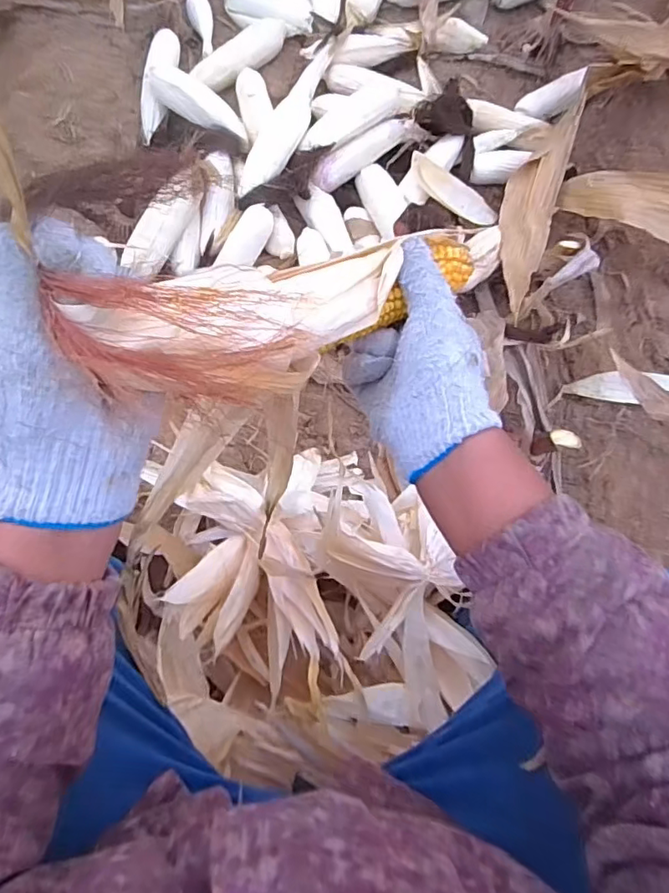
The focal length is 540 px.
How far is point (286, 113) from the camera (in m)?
0.85
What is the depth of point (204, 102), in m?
0.87
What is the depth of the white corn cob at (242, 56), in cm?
94.3
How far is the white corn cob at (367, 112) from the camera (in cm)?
87.6
